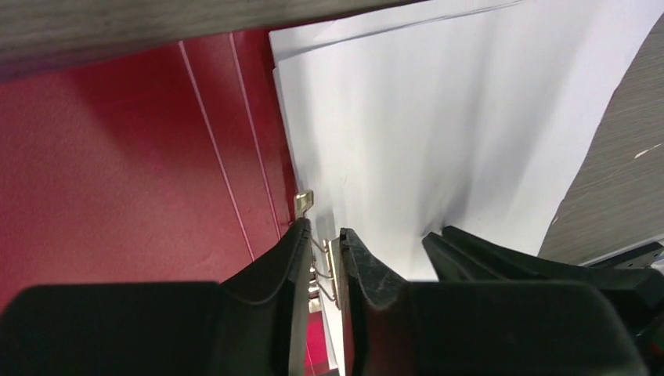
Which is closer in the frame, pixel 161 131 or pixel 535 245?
pixel 161 131

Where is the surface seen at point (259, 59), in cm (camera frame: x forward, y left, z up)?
(13.9, 3.0, 5.3)

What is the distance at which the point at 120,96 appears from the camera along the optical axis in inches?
5.13

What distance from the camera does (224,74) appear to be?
5.43 inches

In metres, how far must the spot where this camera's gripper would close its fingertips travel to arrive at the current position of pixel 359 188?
0.054

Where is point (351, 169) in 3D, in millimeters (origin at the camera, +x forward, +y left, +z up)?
(187, -11, 10)

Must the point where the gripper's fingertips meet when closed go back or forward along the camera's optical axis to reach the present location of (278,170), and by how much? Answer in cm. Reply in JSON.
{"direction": "forward", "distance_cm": 2.5}

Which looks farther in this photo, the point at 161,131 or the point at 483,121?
the point at 483,121

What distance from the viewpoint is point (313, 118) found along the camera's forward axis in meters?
0.162

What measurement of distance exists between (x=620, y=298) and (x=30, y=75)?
0.257 meters

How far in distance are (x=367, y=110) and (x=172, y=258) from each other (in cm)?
13.3

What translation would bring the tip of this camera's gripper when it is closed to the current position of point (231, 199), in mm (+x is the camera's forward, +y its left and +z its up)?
(26, 49, 13)

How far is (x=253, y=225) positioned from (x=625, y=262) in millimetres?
452

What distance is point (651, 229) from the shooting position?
391mm

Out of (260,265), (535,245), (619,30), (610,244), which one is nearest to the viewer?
(260,265)

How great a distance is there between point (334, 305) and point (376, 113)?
6.15 inches

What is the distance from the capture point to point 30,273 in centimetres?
16.3

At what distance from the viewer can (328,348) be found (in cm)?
30.6

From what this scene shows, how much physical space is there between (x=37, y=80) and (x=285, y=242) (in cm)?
10.6

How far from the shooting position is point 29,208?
14.5 centimetres

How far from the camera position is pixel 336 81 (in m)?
0.155

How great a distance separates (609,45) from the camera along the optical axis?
197 mm

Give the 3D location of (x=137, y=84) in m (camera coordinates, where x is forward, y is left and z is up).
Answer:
(0.130, 0.075, 0.040)

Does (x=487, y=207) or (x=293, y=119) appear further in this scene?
(x=487, y=207)

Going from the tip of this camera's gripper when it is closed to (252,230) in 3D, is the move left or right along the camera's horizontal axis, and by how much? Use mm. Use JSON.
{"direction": "left", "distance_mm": 42}

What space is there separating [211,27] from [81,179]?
87 mm

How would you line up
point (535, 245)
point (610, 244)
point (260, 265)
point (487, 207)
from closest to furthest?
point (260, 265)
point (487, 207)
point (535, 245)
point (610, 244)
